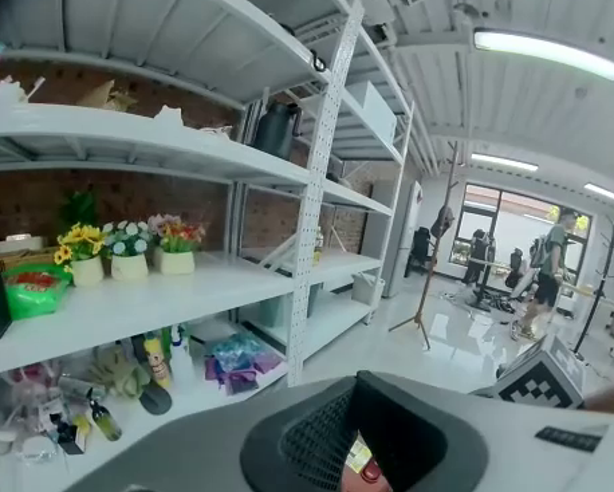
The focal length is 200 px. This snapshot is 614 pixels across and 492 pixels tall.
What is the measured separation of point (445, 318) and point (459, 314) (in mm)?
352

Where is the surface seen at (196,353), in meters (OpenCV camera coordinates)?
(-0.552, 0.486, 0.870)

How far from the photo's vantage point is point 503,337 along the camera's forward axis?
1.443 meters

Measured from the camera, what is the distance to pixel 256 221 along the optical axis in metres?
1.427

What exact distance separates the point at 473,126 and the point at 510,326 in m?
3.141

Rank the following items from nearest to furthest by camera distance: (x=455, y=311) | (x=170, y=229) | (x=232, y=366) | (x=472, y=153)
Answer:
(x=170, y=229), (x=232, y=366), (x=455, y=311), (x=472, y=153)

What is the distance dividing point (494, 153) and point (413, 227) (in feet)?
8.946

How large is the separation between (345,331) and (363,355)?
33.0 centimetres

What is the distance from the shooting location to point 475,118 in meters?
2.203

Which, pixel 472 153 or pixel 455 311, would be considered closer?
pixel 455 311

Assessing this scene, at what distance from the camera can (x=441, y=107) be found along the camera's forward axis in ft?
7.702

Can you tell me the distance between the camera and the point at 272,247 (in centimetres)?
154.2

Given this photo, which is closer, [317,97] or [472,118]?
[317,97]

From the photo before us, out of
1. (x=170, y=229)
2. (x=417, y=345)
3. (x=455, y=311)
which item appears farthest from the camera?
(x=455, y=311)

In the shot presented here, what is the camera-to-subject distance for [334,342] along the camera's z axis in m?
1.379

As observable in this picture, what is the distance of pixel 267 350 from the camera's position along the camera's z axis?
0.893 meters

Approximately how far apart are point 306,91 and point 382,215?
61.24 inches

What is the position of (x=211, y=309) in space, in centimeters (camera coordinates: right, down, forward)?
(-28.5, 17.4, 57.1)

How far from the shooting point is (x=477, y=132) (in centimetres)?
239.8

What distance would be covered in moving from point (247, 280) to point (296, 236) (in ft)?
0.823

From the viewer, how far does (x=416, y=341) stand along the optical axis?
4.651ft

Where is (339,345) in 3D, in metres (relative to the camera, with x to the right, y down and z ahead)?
(0.219, 0.719, 1.349)
